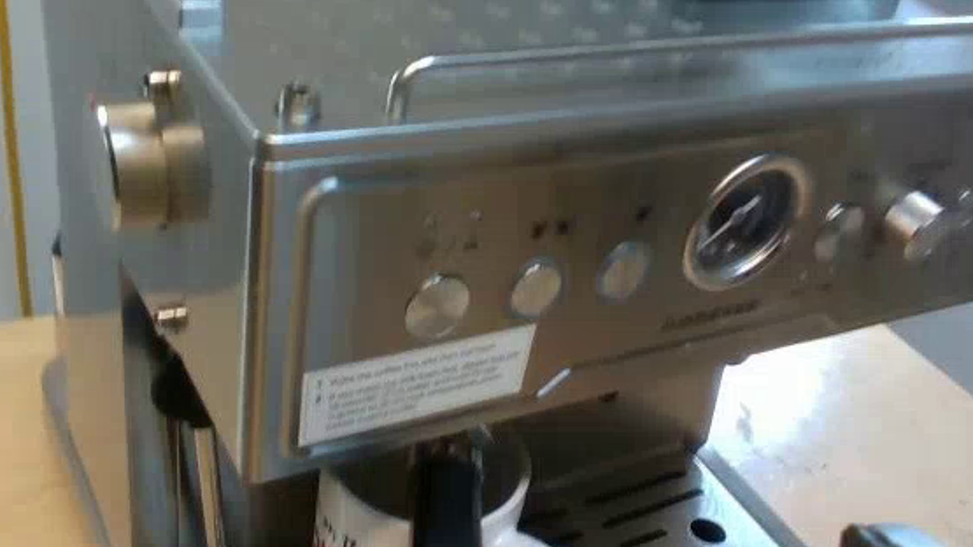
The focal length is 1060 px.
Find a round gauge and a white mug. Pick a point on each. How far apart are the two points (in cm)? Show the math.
Round gauge: at (754, 206), depth ≈ 31.5 cm
White mug: at (362, 537), depth ≈ 38.7 cm
Difference in the image plane ≈ 16.5 cm
Depth difference = 38.7 − 31.5 = 7.2 cm
Straight-line distance = √(difference in the image plane² + depth difference²) = √(16.5² + 7.2²) = 18.0 cm
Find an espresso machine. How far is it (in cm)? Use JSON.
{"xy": [400, 188], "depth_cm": 23.8}
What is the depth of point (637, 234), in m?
0.29
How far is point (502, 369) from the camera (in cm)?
29.6
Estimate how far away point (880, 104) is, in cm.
30.7
